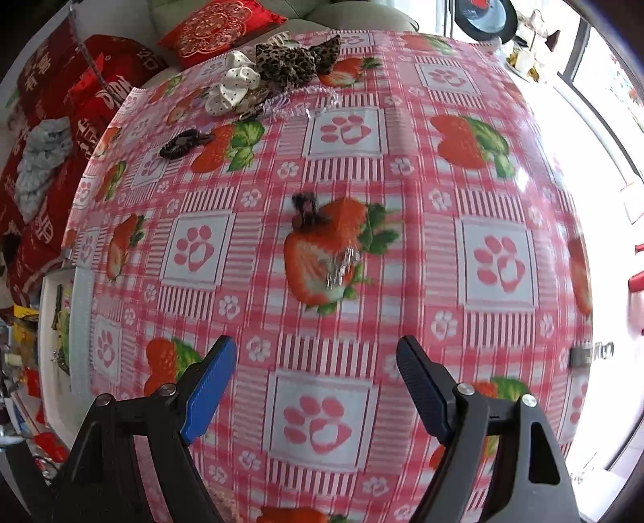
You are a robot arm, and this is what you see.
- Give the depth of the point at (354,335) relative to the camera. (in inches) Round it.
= 6
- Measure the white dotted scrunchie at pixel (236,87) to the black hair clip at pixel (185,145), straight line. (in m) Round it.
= 0.09
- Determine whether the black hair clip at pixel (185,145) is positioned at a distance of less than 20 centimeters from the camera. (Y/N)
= N
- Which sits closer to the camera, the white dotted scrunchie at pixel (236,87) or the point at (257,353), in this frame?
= point at (257,353)
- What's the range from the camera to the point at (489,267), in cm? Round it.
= 15
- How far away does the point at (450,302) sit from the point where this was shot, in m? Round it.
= 0.15
